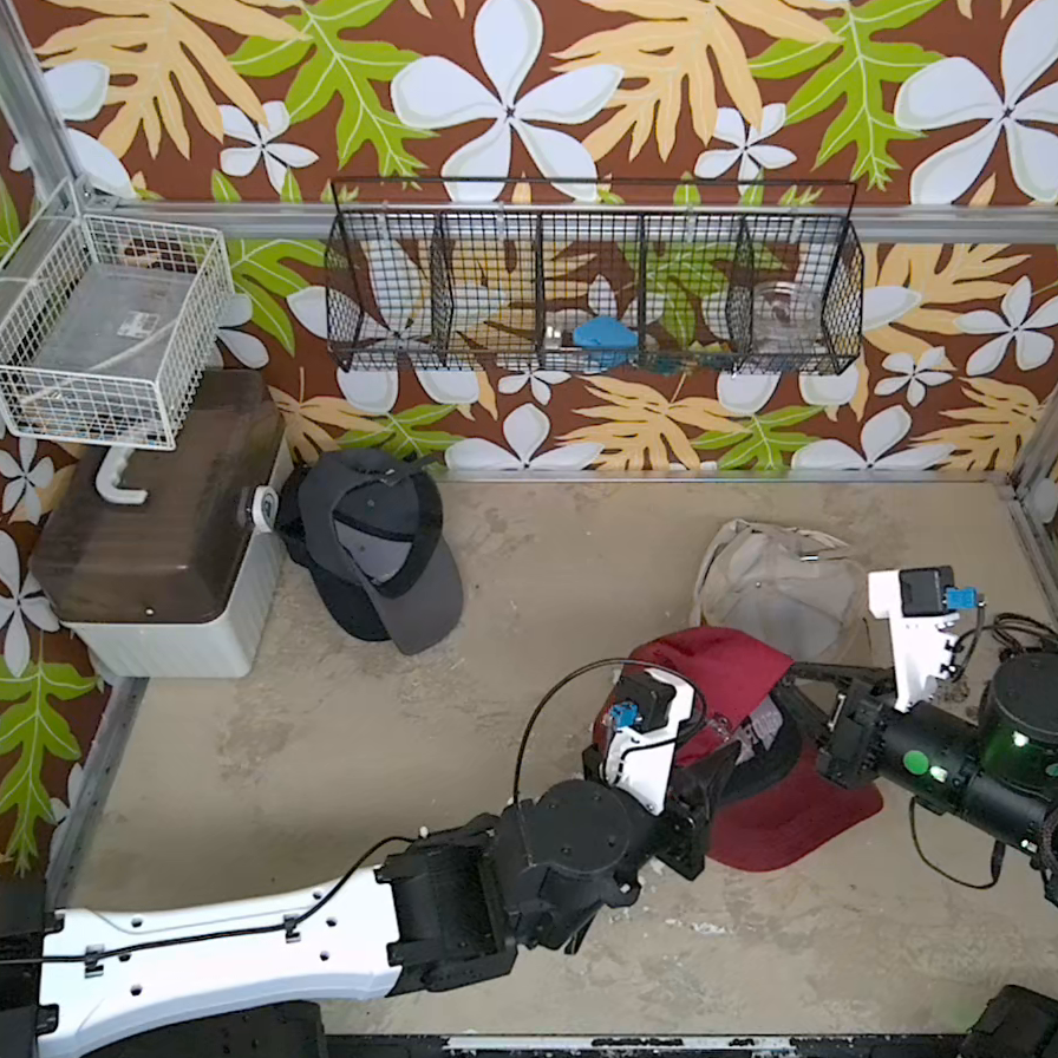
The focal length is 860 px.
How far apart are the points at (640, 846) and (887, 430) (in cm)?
84.2
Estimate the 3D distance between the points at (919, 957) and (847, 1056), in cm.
12.0
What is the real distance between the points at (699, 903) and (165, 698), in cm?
64.5
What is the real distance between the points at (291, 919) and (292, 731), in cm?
53.1
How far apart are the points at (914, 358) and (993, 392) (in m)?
0.138
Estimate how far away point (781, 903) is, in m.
0.867
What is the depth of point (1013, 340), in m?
1.101
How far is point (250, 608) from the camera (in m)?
1.009
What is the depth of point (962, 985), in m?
0.822
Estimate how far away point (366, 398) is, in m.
1.183
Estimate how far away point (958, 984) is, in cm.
82.1
